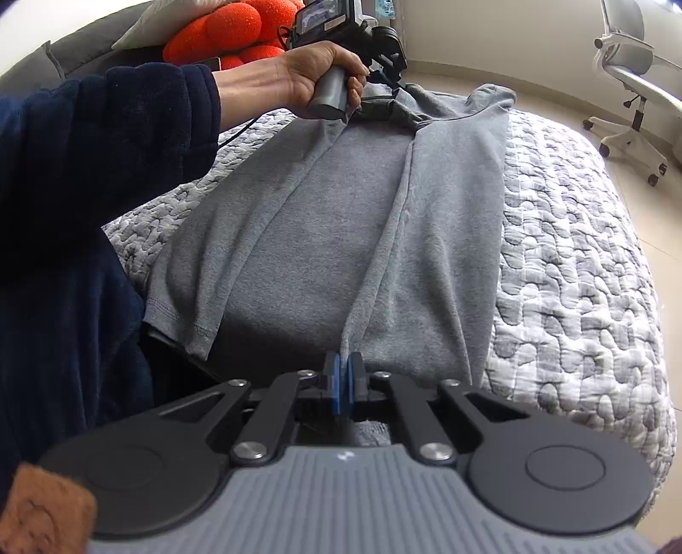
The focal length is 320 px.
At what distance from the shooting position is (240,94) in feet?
0.719

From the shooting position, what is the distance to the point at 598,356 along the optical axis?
0.141m

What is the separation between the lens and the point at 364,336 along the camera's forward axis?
170 millimetres

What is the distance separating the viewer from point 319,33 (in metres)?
0.268

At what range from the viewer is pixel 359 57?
29.7cm

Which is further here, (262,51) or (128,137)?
(262,51)

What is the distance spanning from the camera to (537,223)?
8.29 inches

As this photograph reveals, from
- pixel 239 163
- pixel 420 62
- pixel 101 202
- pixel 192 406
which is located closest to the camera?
pixel 192 406

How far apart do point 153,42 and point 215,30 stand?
0.944 ft

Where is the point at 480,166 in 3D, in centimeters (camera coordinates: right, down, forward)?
(12.5, -10.6, 25.5)

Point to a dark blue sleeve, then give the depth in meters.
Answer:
(106, 149), 0.143 meters

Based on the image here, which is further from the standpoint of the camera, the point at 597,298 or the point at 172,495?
the point at 597,298

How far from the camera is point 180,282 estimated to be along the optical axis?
8.00 inches

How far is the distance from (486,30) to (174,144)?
2.215 metres

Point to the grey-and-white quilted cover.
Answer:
[575,277]

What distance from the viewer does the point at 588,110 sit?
1371mm

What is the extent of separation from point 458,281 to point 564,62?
221.1 centimetres

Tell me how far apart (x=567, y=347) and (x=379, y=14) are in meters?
1.977

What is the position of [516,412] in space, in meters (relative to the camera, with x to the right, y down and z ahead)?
(0.044, 0.033, 0.067)
